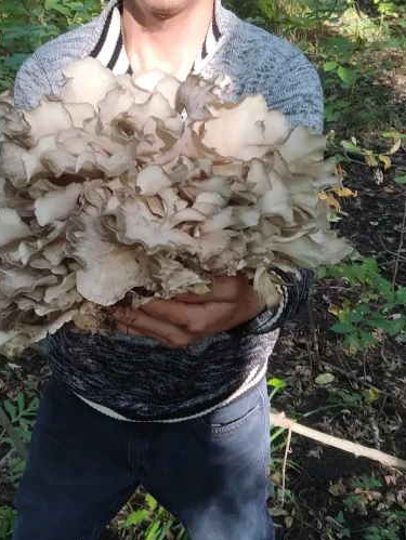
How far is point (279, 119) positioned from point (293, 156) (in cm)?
8

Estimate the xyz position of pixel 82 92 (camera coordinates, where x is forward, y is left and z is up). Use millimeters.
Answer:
(1500, 261, 385)

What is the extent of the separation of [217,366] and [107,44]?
961 mm

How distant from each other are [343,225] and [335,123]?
60.5 inches

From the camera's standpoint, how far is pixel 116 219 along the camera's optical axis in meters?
1.34

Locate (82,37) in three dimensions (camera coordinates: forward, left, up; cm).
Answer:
(203, 35, 68)

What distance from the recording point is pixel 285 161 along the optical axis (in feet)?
4.85

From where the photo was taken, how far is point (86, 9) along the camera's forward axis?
14.8 ft

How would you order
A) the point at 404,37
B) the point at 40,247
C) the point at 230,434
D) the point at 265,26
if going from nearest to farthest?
the point at 40,247 < the point at 230,434 < the point at 265,26 < the point at 404,37

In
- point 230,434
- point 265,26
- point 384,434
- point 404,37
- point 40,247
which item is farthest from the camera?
point 404,37

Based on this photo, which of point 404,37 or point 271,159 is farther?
point 404,37

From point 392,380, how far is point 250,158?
9.18ft

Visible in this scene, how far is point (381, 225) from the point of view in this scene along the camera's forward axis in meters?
5.25

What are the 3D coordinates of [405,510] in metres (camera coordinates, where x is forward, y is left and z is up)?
(3.24, -0.90, -1.08)

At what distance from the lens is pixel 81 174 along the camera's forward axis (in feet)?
4.61

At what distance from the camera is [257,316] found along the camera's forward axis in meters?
1.67

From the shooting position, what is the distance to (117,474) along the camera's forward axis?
210 centimetres

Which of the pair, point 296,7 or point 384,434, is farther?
point 296,7

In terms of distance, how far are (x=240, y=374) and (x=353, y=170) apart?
14.4 ft

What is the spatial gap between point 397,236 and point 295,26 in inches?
67.0

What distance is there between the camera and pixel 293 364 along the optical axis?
401cm

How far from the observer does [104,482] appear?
6.87 feet

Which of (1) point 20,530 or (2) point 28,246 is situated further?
(1) point 20,530
